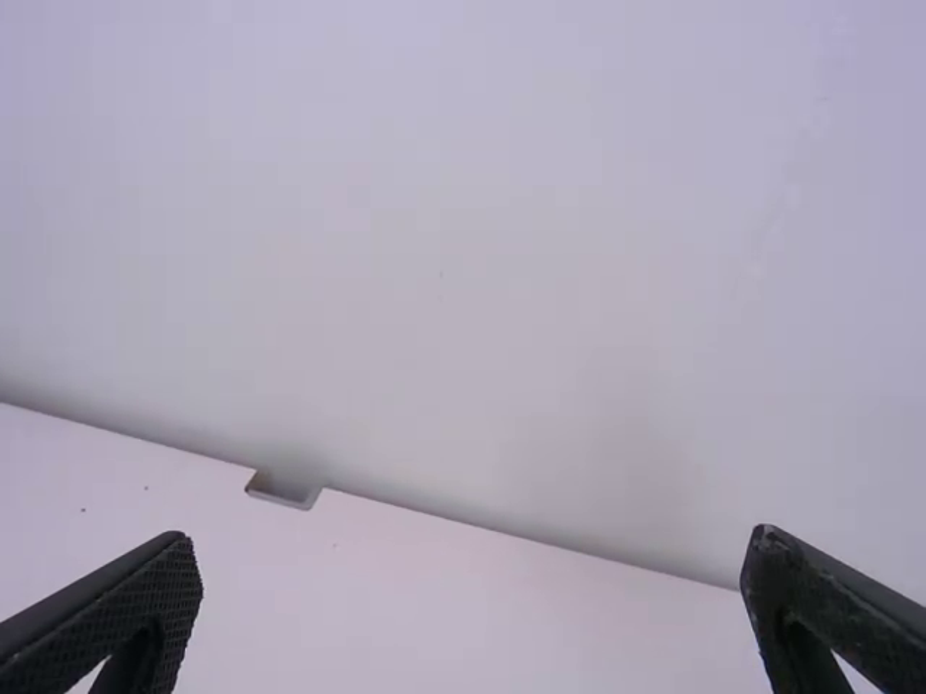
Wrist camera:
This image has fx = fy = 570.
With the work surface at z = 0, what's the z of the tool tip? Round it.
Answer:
approx. 32 centimetres
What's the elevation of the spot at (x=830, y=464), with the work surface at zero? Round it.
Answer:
approx. 14 centimetres
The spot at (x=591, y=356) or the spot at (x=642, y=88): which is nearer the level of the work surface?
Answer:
the spot at (x=591, y=356)
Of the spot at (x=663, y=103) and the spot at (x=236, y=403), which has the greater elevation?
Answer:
the spot at (x=663, y=103)
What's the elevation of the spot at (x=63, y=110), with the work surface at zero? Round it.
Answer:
approx. 29 centimetres
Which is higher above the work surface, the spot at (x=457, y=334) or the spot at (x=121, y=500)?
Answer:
the spot at (x=457, y=334)
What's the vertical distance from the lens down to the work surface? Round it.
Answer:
approx. 40 centimetres
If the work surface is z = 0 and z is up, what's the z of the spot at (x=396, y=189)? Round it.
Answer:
approx. 28 centimetres
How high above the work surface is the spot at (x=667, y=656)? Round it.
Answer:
approx. 0 centimetres
